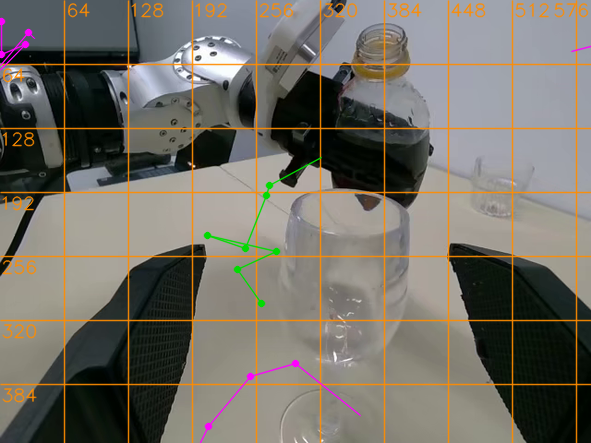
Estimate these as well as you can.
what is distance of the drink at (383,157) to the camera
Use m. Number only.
0.221
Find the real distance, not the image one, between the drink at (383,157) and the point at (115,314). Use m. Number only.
0.188
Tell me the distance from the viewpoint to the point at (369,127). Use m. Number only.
0.217
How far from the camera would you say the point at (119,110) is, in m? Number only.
0.252
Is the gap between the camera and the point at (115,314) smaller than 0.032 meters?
Nope.
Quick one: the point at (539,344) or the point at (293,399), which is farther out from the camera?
point at (293,399)
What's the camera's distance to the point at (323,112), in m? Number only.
0.232
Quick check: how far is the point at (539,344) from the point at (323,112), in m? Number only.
0.191
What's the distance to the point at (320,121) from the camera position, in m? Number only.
0.233
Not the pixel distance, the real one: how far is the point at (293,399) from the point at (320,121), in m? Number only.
0.196
